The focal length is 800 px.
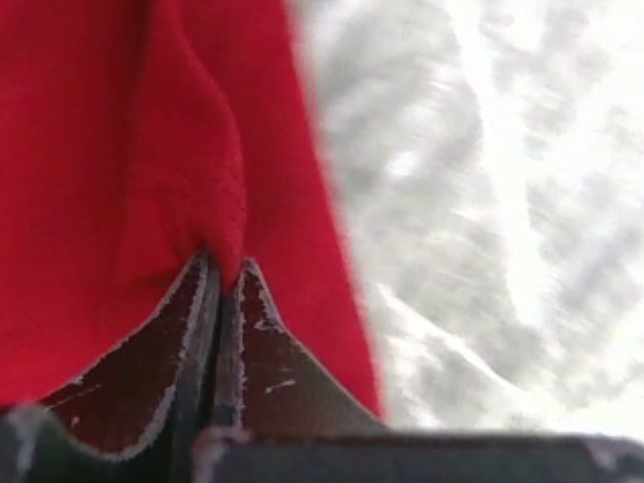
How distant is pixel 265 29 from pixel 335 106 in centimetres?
2.4

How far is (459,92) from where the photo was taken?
0.178 meters

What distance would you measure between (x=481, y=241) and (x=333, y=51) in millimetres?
65

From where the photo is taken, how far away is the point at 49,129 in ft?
0.474

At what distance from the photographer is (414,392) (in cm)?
21.2

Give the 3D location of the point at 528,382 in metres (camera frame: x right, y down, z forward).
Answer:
(0.057, 0.038, 0.228)

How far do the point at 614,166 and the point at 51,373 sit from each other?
144 millimetres

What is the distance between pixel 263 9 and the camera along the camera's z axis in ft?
0.487

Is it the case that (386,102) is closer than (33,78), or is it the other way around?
(33,78)

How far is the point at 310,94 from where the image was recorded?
16.3cm

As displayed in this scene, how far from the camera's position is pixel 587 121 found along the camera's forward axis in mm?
197

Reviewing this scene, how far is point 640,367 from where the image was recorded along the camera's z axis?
24.6cm

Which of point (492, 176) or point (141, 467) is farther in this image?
point (492, 176)

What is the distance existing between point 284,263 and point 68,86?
59 mm

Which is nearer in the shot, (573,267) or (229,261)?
(229,261)

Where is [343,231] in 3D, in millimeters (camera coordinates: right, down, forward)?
(5, -3, 181)

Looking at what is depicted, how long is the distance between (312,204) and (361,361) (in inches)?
1.77

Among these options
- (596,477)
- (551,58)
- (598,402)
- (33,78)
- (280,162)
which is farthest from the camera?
(598,402)

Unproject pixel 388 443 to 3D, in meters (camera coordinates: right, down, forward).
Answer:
(0.003, 0.008, 0.034)

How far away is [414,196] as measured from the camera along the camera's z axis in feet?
0.606

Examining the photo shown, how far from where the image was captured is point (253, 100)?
155 mm

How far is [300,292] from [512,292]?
63 mm

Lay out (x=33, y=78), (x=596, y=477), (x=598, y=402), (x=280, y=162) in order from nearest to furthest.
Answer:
(x=596, y=477) < (x=33, y=78) < (x=280, y=162) < (x=598, y=402)
